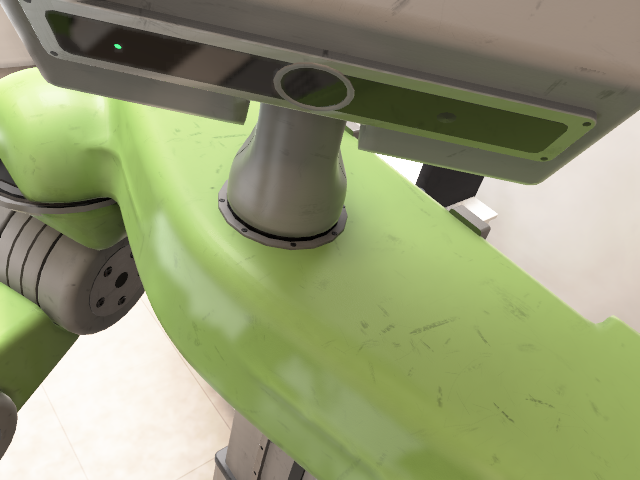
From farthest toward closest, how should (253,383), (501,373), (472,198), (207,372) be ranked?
1. (472,198)
2. (207,372)
3. (253,383)
4. (501,373)

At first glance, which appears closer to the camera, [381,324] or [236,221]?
[381,324]

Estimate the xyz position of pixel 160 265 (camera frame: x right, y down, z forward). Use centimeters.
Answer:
(-8.6, 1.4, 30.0)

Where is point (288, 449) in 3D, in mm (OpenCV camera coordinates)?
(-15, 100, 267)

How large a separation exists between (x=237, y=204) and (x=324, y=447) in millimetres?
120

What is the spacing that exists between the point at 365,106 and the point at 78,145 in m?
0.265

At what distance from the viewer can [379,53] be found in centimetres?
14.7

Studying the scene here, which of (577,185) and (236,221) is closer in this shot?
(236,221)

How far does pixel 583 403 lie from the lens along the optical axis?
23.6 centimetres

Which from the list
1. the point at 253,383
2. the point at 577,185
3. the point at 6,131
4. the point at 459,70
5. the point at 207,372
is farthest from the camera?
the point at 577,185

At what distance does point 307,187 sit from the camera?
0.835 ft

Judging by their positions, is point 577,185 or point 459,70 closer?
point 459,70

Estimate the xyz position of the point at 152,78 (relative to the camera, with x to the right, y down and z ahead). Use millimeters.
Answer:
(-51, -49, 170)

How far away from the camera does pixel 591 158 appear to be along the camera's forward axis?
1761mm

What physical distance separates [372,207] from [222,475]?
61.0cm

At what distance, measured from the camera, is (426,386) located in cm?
22.6

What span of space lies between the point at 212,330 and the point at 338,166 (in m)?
0.101

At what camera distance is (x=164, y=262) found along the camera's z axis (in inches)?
11.63

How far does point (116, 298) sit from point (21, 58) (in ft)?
11.834

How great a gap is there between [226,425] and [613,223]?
143.3 centimetres

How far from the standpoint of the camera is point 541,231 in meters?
1.968

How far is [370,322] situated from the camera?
0.246m

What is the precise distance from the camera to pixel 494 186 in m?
2.065
